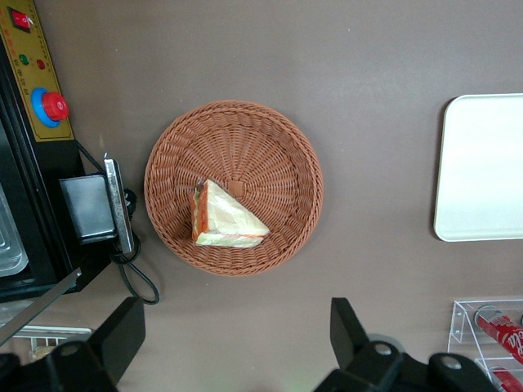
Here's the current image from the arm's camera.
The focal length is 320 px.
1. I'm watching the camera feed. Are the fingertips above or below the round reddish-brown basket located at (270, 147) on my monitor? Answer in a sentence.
In the image, the fingertips are below the round reddish-brown basket located at (270, 147).
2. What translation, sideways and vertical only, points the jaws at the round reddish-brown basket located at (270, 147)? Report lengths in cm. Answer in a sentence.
Relative to where the gripper currently aims, the round reddish-brown basket located at (270, 147) lies 3 cm to the right and 8 cm up.
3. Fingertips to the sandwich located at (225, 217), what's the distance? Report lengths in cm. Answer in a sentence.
The distance from the fingertips to the sandwich located at (225, 217) is 33 cm.
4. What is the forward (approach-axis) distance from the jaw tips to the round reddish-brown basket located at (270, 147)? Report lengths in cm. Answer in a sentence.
The gripper's remaining advance to be level with the round reddish-brown basket located at (270, 147) is 40 cm.
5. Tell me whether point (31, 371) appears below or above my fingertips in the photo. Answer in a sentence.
In the photo, point (31, 371) is below the fingertips.
